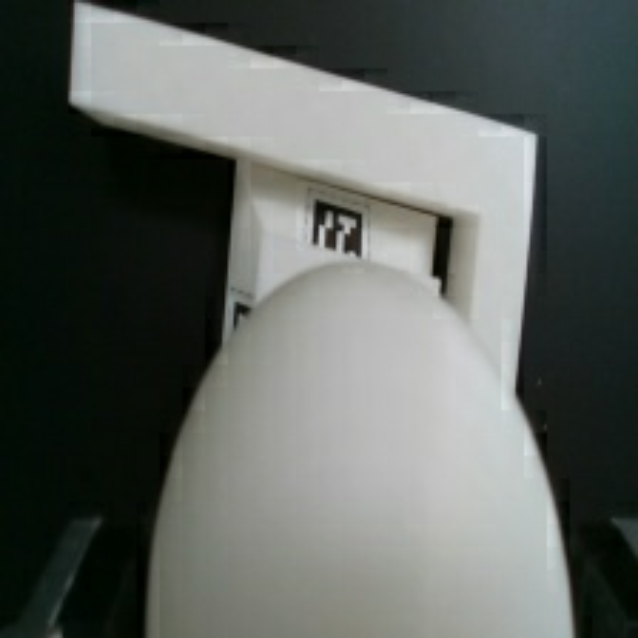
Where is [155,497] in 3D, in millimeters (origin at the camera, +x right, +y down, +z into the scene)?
(-72, 44, 194)

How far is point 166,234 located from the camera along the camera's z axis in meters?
0.19

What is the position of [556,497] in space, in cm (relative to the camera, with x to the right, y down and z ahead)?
(10.7, 4.7, 20.7)

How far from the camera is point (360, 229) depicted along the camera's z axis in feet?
0.59

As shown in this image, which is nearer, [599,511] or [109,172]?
[109,172]

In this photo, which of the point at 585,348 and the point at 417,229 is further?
the point at 585,348

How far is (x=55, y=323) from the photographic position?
0.19m

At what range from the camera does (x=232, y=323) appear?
0.594 feet

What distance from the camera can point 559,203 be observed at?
0.657ft

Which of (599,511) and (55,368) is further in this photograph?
(599,511)

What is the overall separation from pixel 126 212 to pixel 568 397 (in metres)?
0.20

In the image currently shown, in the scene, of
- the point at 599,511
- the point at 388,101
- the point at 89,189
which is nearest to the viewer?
the point at 388,101

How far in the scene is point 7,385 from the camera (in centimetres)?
18.7

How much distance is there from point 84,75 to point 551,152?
0.615ft

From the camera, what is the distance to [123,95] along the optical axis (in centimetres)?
15.6

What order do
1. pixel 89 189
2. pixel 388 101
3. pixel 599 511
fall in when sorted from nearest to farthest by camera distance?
pixel 388 101, pixel 89 189, pixel 599 511

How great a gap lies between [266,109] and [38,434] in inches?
4.88

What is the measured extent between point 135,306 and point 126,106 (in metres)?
0.05

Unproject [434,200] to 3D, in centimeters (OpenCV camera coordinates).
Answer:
(4.1, -2.4, 16.6)

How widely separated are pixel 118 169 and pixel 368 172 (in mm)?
103

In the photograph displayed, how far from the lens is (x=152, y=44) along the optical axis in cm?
15.6

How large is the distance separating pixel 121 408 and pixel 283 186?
8.7cm

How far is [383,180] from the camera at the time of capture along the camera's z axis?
0.539 ft
